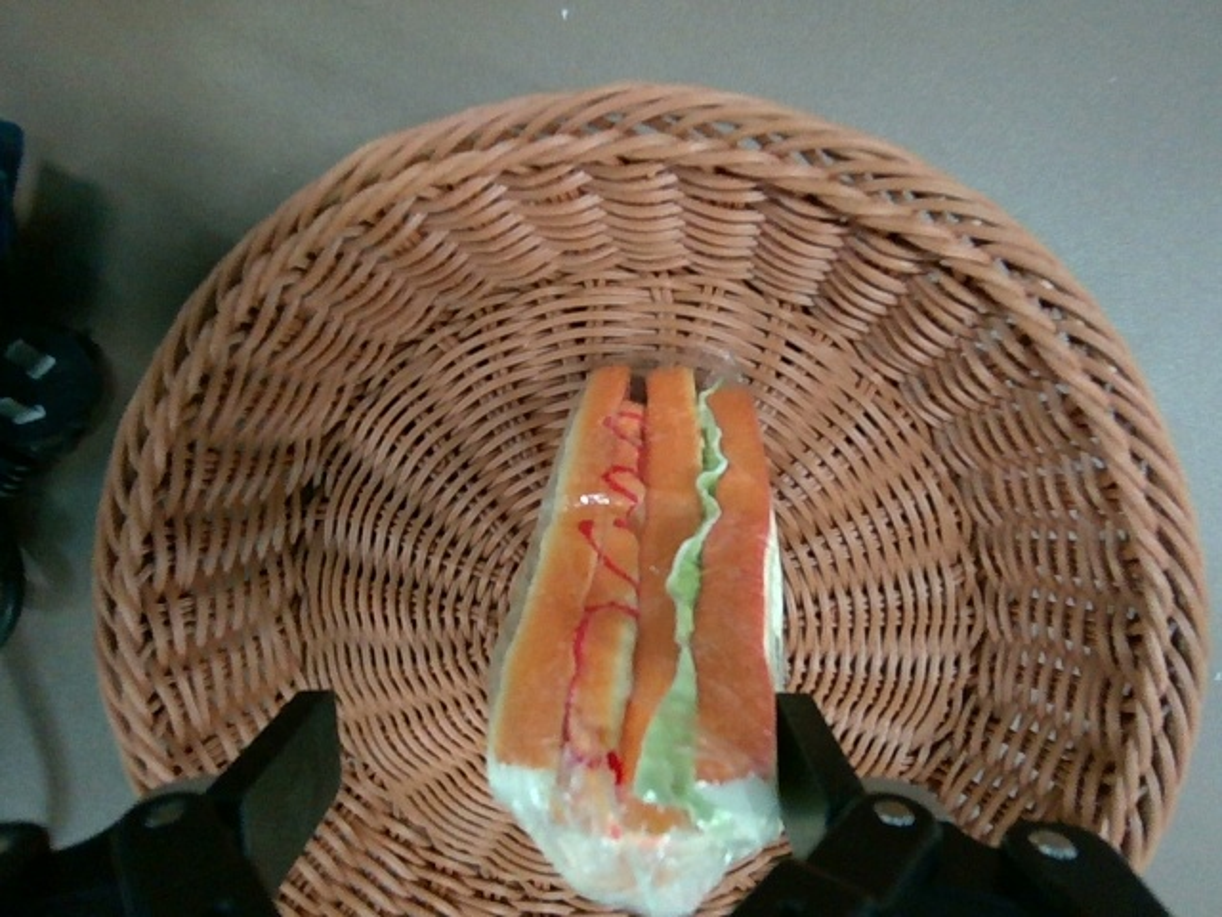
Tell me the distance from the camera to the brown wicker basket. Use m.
about 0.233 meters

